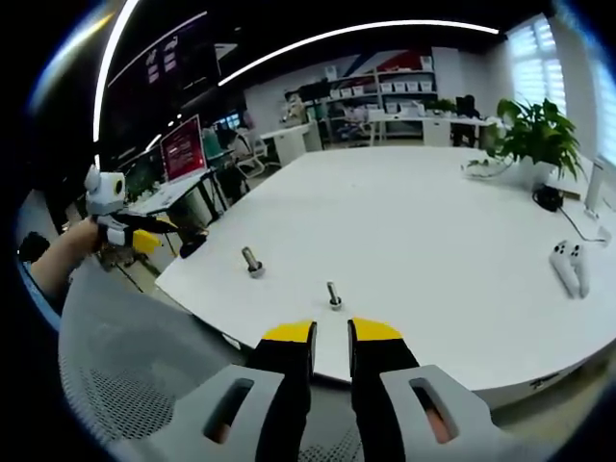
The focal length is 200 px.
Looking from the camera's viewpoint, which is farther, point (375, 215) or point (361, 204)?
point (361, 204)

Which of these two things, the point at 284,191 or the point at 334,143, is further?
the point at 334,143

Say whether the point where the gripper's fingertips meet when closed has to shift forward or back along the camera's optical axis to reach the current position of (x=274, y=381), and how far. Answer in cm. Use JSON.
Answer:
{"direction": "back", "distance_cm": 7.3}

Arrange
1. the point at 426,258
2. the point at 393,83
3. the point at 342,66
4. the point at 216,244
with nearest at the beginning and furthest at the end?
the point at 426,258, the point at 216,244, the point at 393,83, the point at 342,66

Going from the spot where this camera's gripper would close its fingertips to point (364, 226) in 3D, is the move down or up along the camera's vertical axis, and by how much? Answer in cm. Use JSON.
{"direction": "up", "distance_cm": 6.8}

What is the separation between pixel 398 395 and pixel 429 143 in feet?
10.628

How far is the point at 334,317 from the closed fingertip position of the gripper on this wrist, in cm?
19.8

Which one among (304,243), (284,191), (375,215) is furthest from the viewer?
(284,191)

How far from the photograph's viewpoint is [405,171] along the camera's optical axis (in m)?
0.742

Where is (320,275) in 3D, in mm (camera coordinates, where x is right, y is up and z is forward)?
(-6, -86, 391)

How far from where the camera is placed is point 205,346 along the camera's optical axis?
281mm

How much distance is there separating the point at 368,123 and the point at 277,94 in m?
3.232

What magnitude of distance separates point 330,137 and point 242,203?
4524 millimetres

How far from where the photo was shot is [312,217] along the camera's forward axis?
58.5 cm

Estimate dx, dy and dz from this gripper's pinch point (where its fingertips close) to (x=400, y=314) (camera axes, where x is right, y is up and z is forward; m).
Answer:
(0.109, -0.073, 0.155)

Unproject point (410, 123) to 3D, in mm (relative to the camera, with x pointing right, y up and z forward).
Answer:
(2180, 2707, 4263)

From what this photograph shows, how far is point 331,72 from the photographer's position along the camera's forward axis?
4561mm

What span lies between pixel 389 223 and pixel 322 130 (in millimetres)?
4669

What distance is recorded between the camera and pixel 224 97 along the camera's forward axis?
15.317 ft

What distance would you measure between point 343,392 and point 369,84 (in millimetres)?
6000

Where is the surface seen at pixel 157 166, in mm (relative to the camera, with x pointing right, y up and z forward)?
(-3817, 1490, 3352)

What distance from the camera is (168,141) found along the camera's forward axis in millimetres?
725

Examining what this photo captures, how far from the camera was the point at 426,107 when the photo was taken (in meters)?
2.631

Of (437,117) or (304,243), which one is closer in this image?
(304,243)

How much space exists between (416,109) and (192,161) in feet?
10.976

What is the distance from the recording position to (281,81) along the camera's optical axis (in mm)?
5043

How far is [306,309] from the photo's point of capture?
330mm
